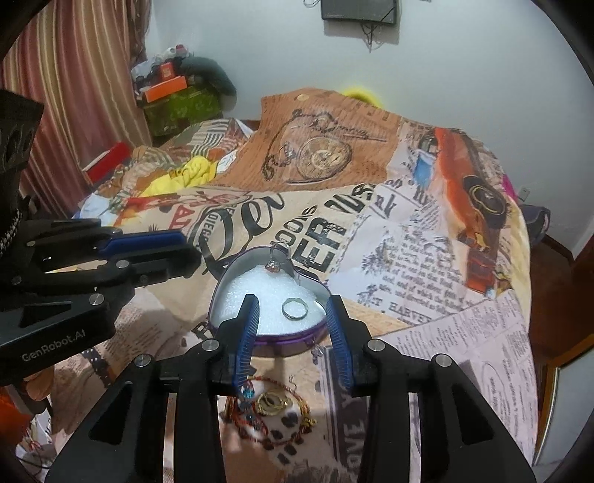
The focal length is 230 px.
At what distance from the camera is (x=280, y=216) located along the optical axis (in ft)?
1.045

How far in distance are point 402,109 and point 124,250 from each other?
140.6 cm

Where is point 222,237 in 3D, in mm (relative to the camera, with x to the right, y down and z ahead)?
(-88, -11, 294)

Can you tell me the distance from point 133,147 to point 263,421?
76.81 inches

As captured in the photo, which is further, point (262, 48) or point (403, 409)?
point (262, 48)

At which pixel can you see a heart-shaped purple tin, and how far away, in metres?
(238, 268), 0.211 metres

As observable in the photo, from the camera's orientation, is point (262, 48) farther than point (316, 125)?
Yes

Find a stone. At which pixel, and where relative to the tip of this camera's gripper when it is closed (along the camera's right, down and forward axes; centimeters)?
[275,260], offset (-1.5, -2.2, 9.0)

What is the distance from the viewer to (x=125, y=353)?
0.158 m

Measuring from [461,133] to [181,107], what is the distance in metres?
1.533

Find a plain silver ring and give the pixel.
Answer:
(295,308)

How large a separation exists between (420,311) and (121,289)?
0.782 ft

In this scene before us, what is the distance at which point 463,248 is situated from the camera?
24.0cm

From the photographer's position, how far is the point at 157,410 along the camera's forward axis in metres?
0.053

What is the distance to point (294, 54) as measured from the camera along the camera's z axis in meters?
1.033

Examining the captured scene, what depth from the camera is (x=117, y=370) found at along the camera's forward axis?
0.149 metres

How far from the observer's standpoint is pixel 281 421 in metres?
0.135

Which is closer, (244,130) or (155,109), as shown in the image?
(244,130)

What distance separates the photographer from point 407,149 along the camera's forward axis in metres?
0.452

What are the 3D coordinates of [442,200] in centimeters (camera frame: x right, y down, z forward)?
(32.4, -9.6, 40.2)
